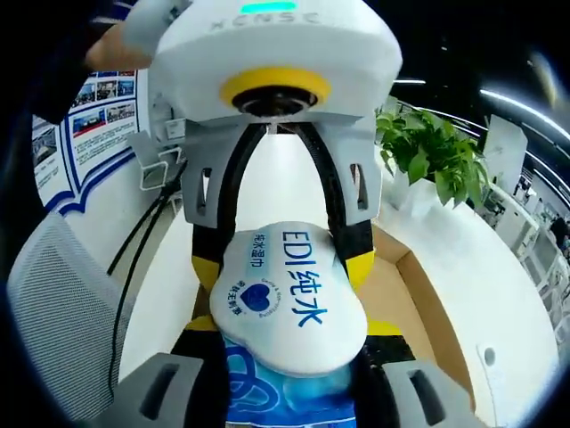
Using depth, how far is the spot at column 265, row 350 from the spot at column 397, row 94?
681.5 centimeters
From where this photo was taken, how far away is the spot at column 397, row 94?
415.9 centimeters
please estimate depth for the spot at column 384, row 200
54.0 centimeters
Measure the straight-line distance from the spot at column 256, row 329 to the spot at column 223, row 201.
6.8 centimeters
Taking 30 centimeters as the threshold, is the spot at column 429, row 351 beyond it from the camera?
nope
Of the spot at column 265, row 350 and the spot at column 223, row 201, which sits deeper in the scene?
the spot at column 223, row 201
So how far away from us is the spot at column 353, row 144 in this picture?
8.3 centimeters
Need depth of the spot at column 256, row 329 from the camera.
7.0 centimeters
